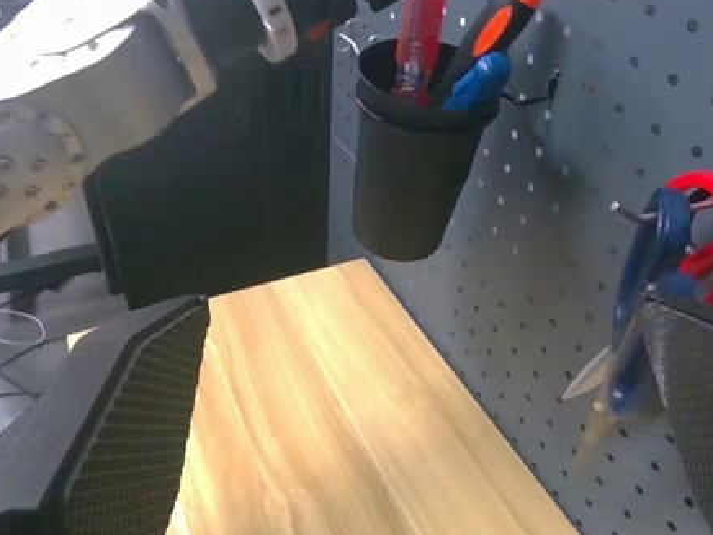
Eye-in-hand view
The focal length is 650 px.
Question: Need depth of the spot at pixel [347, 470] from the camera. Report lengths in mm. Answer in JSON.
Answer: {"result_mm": 461}

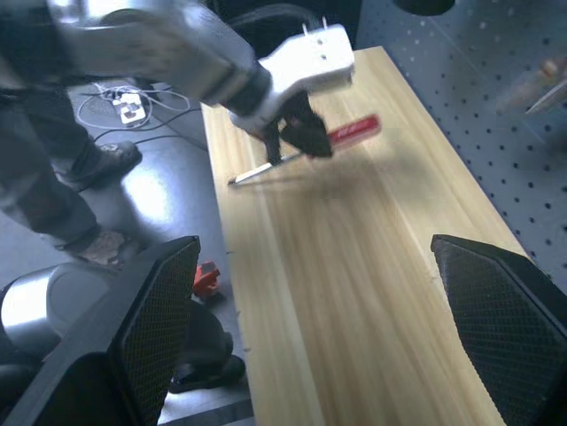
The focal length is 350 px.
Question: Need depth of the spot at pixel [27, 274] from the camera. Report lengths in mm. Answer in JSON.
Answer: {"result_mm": 364}

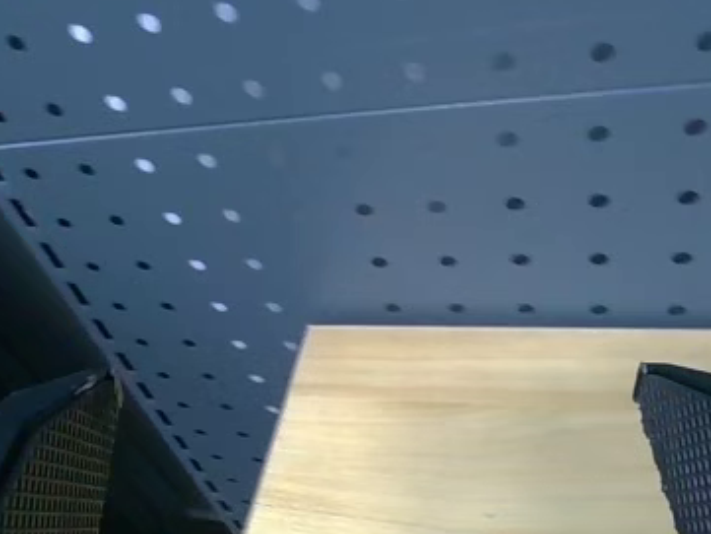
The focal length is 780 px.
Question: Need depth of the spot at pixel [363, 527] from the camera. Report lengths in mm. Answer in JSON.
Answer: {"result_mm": 250}

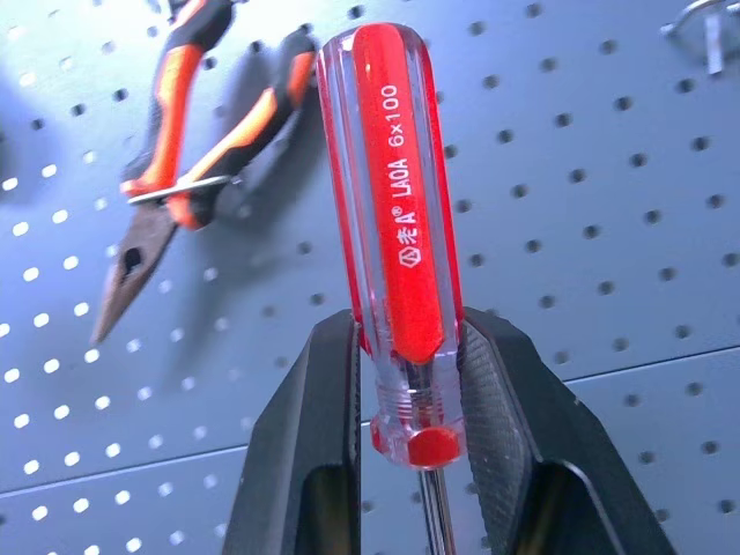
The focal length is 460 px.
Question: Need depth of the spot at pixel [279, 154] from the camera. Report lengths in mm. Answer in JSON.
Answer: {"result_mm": 195}

